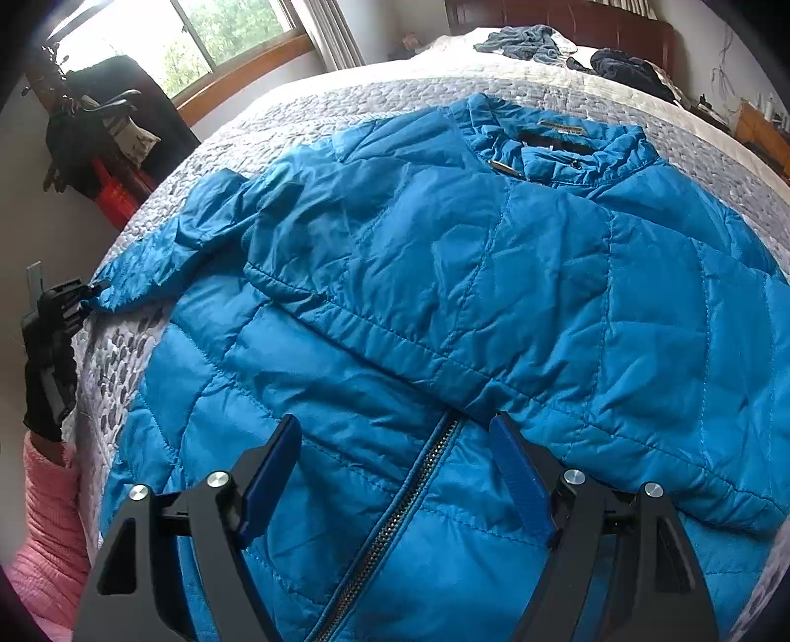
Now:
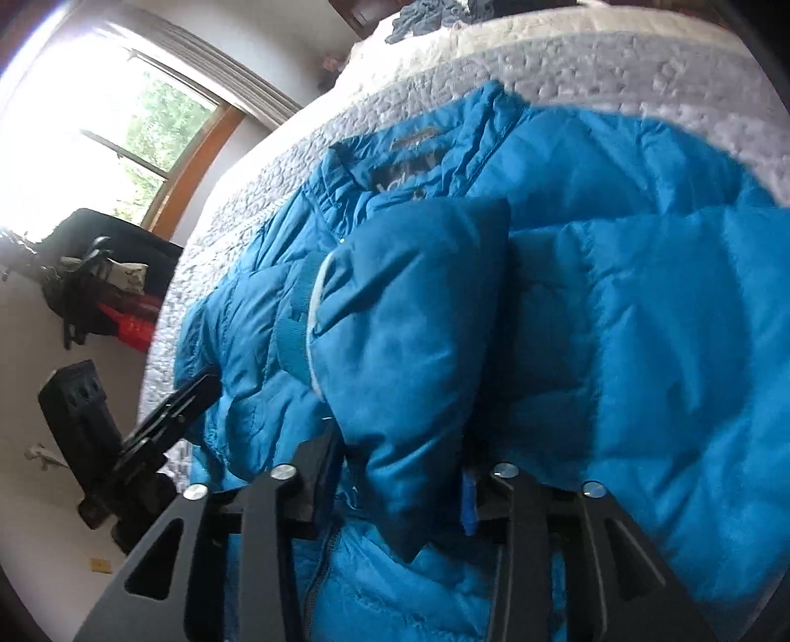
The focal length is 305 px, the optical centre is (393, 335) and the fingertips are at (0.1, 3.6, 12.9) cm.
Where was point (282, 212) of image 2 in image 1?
[406, 117]
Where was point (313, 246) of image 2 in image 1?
[455, 154]
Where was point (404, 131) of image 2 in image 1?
[552, 118]
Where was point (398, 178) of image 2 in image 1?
[546, 146]
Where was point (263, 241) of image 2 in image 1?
[372, 131]
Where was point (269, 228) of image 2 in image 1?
[381, 124]
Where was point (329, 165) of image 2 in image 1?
[478, 105]
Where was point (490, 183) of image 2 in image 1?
[639, 188]
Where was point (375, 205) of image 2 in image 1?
[534, 152]
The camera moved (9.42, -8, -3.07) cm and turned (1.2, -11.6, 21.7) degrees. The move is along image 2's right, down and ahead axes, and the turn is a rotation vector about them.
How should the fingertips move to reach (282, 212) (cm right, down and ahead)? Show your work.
Same point in image 1: (406, 117)
Lens distortion: large, but it mostly cancels out here
Without the rotation = (406, 117) rotated by (-1.2, 11.6, -21.7) degrees = (386, 125)
Disparity in x = 386 − 282 = 104 px
Pixels from centre = 386 − 393 = -7 px
Depth = (focal length × move right − pixels from centre × move ahead) / disparity = (305 × 9.42 − (-7) × (-3.07)) / 104 = (2873.1 − 21.49) / 104 = 2851.61 / 104 = 27.4 cm
Right of the camera ≈ -11.2 cm
Down from the camera ≈ -12.4 cm
From the fingertips = (right, down, depth) − fingertips = (-11.2, -12.4, 27.4) − (0.1, 3.6, 12.9) = (-11.3, -16.0, 14.5) cm
Between the fingers? no
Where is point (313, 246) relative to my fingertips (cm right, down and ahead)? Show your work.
Same point in image 1: (455, 154)
Lens distortion: large, but it mostly cancels out here
Without the rotation = (455, 154) rotated by (-1.2, 11.6, -21.7) degrees = (446, 134)
Disparity in x = 446 − 313 = 133 px
Pixels from centre = 446 − 393 = 53 px
Depth = (focal length × move right − pixels from centre × move ahead) / disparity = (305 × 9.42 − 53 × (-3.07)) / 133 = (2873.1 − (-162.71)) / 133 = 3035.81 / 133 = 22.8 cm
Right of the camera ≈ -6.4 cm
Down from the camera ≈ -7.1 cm
From the fingertips = (right, down, depth) − fingertips = (-6.4, -7.1, 22.8) − (0.1, 3.6, 12.9) = (-6.5, -10.7, 9.9) cm
Between the fingers? no
